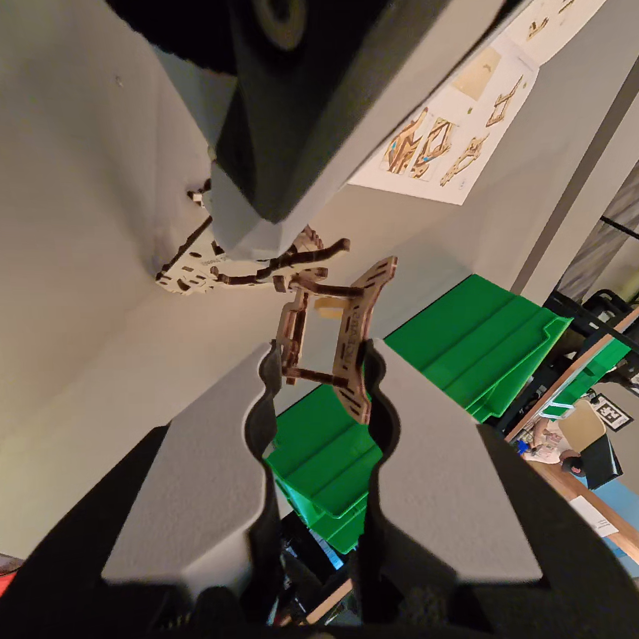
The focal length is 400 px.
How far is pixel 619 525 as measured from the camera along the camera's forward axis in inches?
140.08

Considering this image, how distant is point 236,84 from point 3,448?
20.7 centimetres

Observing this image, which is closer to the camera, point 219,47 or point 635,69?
point 219,47

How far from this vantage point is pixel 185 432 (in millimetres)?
87

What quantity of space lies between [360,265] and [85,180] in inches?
6.87

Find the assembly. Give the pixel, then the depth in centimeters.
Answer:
(193, 274), 17.8 centimeters

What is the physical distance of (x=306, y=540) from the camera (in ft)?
8.14

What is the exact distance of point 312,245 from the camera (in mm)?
131

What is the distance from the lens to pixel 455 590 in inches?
2.21

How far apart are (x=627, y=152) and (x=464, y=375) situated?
374 millimetres

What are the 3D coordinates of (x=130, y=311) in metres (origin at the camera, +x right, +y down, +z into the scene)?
(-0.086, -0.001, 0.187)

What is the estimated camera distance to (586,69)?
320mm

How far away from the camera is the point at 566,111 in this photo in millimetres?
340

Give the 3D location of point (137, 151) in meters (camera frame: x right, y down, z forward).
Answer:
(-0.064, -0.056, 0.153)

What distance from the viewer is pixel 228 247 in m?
0.11

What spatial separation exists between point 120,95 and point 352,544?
45.7 centimetres
